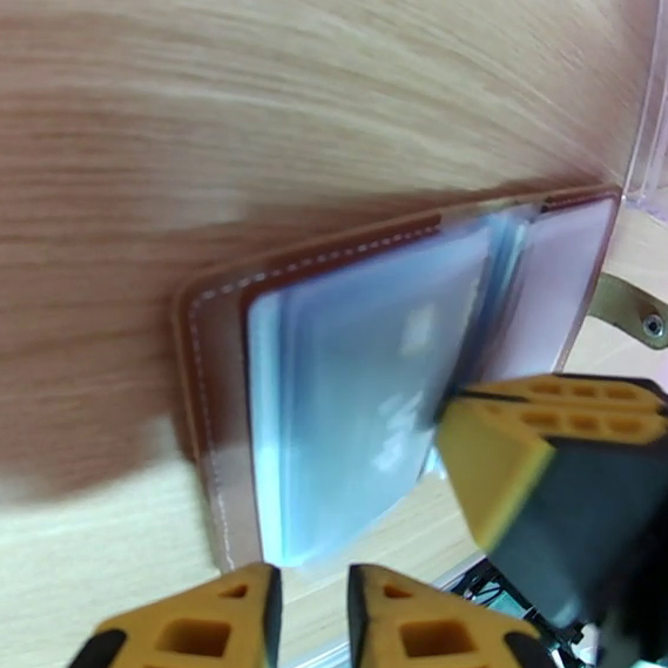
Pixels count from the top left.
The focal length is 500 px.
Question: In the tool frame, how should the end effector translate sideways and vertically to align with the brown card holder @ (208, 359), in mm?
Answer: Left 20 millimetres and up 41 millimetres.

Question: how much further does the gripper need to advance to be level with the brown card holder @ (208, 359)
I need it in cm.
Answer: 1.8 centimetres.

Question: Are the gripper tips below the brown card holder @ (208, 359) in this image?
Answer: Yes.

